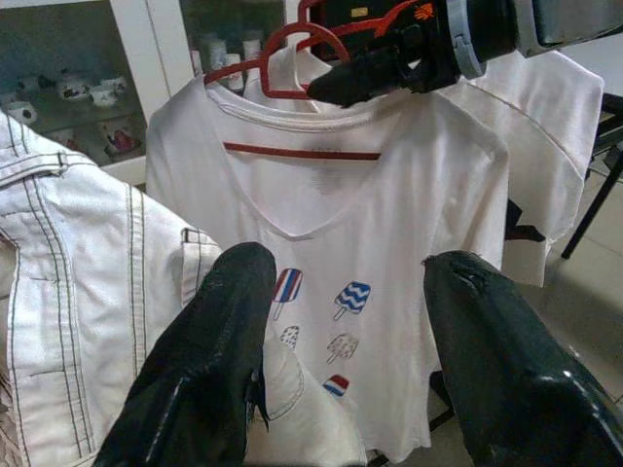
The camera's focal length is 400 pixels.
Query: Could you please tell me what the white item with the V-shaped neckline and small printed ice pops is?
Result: It is a white V-neck T-shirt.
Query: What's the depth of point x=91, y=402 in this frame? Give it in cm. Digits only.
Result: 27.0
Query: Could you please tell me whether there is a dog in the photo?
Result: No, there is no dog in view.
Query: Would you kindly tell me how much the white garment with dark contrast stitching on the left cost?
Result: I'm sorry, but the photo can't tell me what that garment cost.
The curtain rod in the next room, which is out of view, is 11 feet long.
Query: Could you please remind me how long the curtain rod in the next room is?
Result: 11 feet
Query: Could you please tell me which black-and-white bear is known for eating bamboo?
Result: The giant panda
